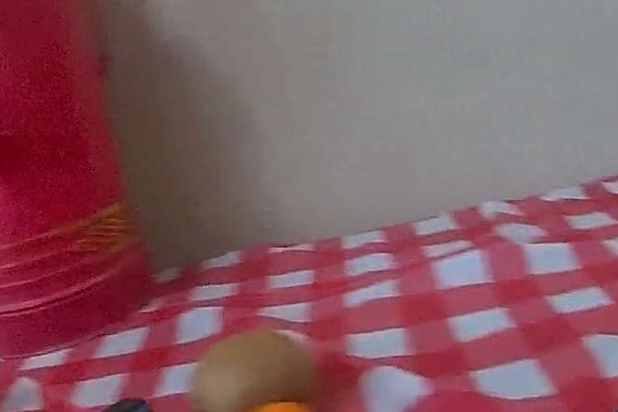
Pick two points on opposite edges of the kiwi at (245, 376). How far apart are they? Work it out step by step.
Actual size ≈ 5.6 cm
Opposite edges: (189, 395), (310, 355)
Size in pixels = √((310 - 189)² + (395 - 355)²) = 127 px
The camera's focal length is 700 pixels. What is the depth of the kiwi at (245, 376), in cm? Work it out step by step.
Distance = focal length · actual size / size in pixels = 700 · 5.6 / 127 = 30.9 cm
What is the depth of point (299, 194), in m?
0.574
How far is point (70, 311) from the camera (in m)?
0.433
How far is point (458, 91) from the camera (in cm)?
56.2
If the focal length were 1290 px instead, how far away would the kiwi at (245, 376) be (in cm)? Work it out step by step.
Distance = focal length · actual size / size in pixels = 1290 · 5.6 / 127 = 56.9 cm
